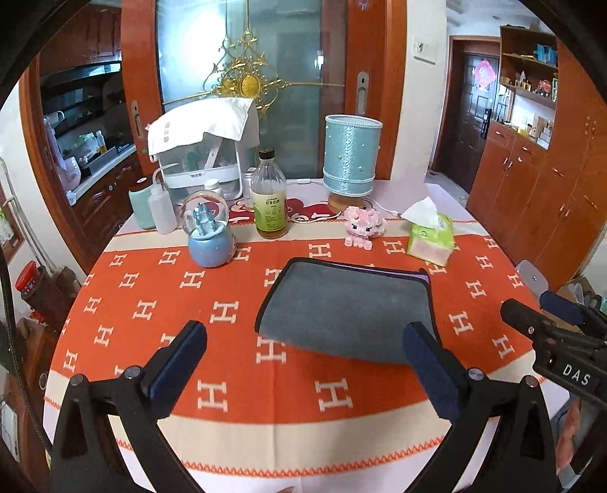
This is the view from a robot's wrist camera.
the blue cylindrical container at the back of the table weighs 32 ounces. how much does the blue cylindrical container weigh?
32 ounces

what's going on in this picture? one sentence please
two dark gripper jaws reach toward a table with an orange and cream cloth, a grey mat, a small pink toy, a tissue pack, a bottle and other household items, with wooden cabinets and a glass-paned door behind.

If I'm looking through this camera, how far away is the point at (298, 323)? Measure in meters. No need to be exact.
0.35 metres

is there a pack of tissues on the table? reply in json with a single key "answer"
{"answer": "yes"}

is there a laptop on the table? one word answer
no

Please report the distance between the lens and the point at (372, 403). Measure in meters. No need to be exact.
0.27 metres

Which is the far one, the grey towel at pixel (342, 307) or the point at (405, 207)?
the point at (405, 207)

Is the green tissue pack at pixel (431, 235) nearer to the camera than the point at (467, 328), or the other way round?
the point at (467, 328)

